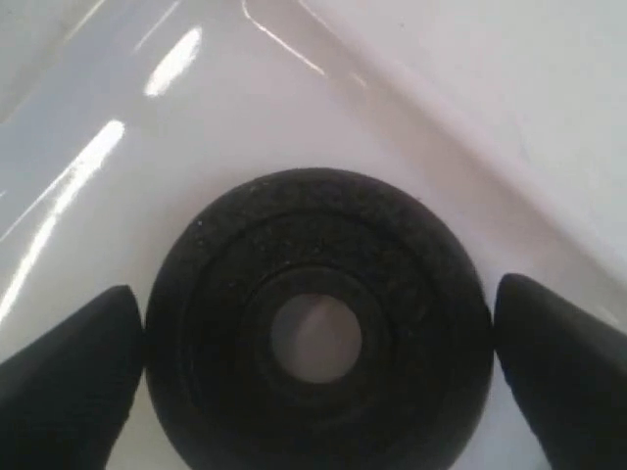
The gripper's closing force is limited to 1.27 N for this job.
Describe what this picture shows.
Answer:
A black, ring-shaped object with a round hole in the middle sits between two dark gripper fingertips, above a shiny, pale surface.
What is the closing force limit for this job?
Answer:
1.27 N
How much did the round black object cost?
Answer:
I can't tell its price from a photo.
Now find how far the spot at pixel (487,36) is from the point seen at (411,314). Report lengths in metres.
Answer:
~0.085 m
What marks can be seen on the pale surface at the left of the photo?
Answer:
It has bright white streaks of reflected light.
